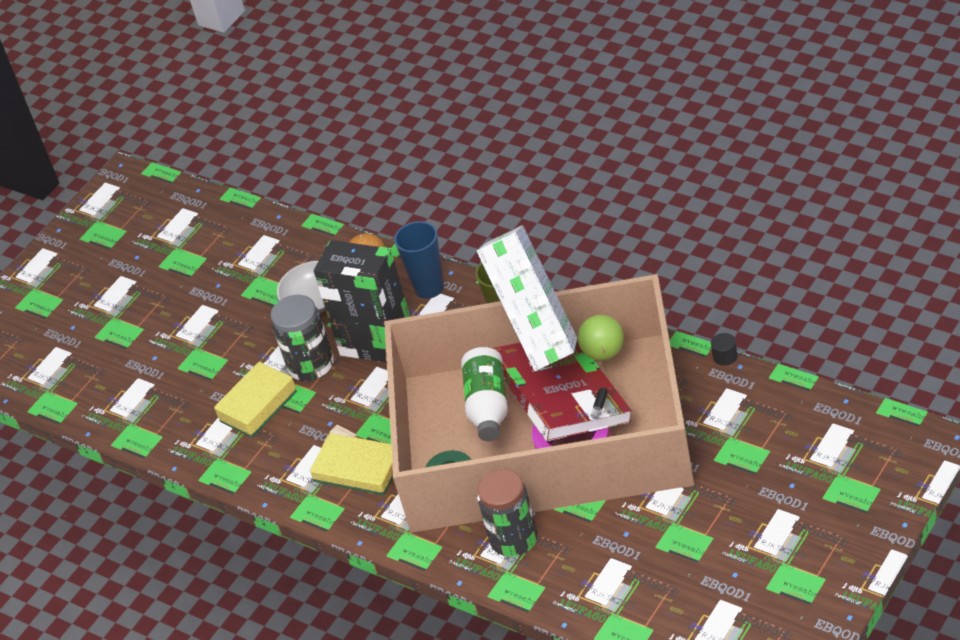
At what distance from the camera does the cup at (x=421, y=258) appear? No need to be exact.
3.5 metres
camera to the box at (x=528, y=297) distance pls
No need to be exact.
3.1 metres
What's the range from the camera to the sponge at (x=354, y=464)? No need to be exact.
3.3 metres
